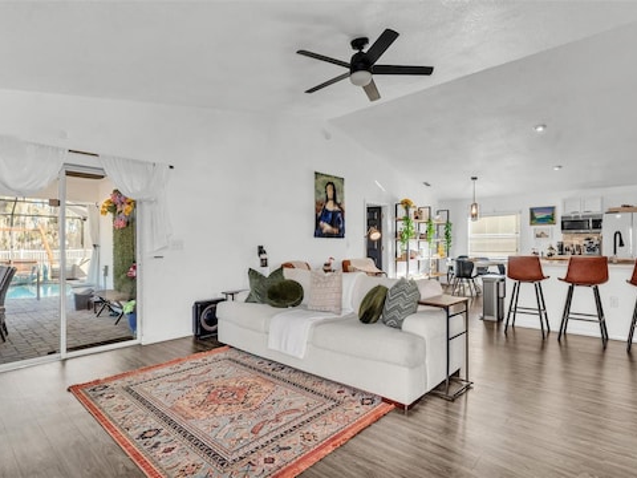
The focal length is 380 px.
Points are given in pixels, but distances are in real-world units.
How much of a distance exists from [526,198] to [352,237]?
16.4 feet

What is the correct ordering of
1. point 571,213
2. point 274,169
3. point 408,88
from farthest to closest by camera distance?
point 571,213
point 274,169
point 408,88

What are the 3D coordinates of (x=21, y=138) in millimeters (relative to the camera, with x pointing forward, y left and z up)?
(3942, 2993, 1015)

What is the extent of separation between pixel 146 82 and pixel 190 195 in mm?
1537

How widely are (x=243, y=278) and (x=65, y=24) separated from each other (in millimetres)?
3746

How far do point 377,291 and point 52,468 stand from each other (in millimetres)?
2489

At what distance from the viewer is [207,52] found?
360 cm

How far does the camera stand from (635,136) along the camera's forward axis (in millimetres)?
5776

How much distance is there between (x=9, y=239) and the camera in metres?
4.17

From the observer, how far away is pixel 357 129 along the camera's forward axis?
23.0 feet

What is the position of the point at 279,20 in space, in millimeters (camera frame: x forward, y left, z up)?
(3156, 320, 1824)

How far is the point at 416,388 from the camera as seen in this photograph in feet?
9.13

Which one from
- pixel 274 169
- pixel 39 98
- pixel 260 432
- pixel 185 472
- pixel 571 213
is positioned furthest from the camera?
pixel 571 213

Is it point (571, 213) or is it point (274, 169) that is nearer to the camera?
point (274, 169)

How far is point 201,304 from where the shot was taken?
5.03 m

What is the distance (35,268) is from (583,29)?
6.36 meters

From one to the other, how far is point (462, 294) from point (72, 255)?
24.7 feet

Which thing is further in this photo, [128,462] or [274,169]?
[274,169]

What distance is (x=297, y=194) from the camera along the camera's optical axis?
21.9ft

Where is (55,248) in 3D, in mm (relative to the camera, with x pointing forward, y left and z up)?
(4399, 2977, -113)

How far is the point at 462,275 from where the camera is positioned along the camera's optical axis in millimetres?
8039

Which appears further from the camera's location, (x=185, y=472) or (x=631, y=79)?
(x=631, y=79)

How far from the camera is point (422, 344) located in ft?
9.37
